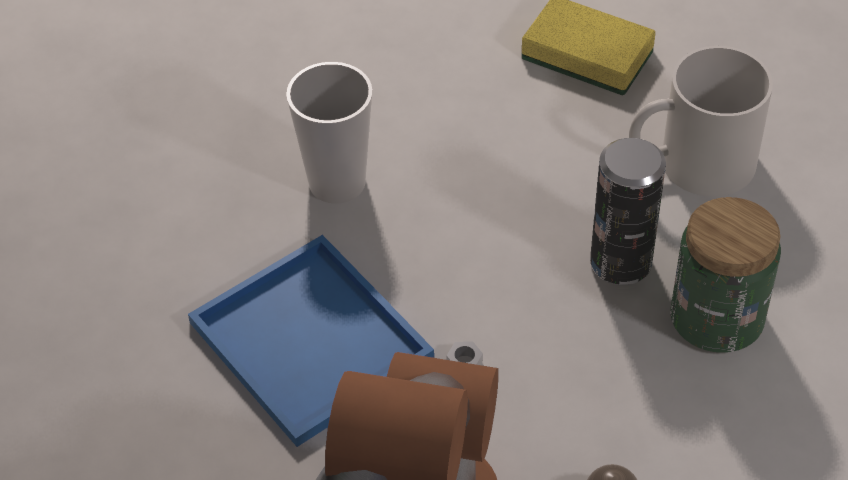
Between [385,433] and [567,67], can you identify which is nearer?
[385,433]

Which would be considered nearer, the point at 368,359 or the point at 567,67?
the point at 368,359

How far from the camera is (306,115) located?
57.46 inches

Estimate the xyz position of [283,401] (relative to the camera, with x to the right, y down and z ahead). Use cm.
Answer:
(-11.3, 13.0, 134.8)

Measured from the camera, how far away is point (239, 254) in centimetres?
145.0

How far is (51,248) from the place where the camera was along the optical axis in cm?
145.8

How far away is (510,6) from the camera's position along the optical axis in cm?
164.6

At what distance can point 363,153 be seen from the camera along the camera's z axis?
4.758ft

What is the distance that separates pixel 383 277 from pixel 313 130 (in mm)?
140

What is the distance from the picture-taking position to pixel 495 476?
126.6 centimetres

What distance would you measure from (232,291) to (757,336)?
0.438 m

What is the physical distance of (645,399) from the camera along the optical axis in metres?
1.347

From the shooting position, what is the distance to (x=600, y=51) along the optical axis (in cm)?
156.4

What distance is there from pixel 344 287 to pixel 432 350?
0.106 metres

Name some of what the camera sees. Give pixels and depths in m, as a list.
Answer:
- mug [708,137]: 1.427 m
- tray [304,334]: 1.390 m

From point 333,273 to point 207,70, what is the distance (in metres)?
0.283

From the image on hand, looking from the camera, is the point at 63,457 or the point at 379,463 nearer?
the point at 379,463

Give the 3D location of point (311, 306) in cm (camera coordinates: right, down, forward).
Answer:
(-9.5, 5.6, 140.9)
